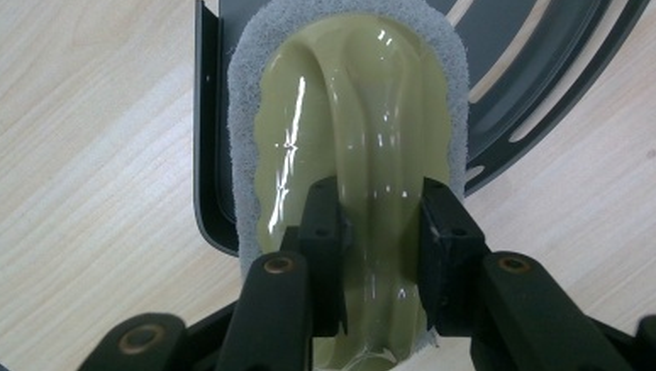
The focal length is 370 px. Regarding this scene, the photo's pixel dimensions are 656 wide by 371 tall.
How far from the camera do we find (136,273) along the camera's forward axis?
0.762 ft

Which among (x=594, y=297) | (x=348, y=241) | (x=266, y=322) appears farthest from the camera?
(x=594, y=297)

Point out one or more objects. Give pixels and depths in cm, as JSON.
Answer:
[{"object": "rack", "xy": [556, 56], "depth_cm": 21.1}]

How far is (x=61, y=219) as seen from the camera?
223 millimetres

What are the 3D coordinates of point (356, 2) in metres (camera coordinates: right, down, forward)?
(0.007, -0.047, 0.093)

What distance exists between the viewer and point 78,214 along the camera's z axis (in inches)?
8.78

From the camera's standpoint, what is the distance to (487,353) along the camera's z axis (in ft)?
0.23

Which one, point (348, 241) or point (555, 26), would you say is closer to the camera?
point (348, 241)

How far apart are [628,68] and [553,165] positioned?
0.07 meters

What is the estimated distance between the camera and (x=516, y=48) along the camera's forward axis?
0.21 m

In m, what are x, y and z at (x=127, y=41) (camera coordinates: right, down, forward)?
(-0.109, -0.079, 0.203)

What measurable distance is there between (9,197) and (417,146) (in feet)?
0.81

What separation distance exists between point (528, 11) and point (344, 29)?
0.18 metres

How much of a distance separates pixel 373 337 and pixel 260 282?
1.67 inches

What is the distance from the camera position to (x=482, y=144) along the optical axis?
22.0 cm

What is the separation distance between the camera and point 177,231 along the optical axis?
227 millimetres

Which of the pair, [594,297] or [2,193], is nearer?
[2,193]

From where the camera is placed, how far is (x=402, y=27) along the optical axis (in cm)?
8.6
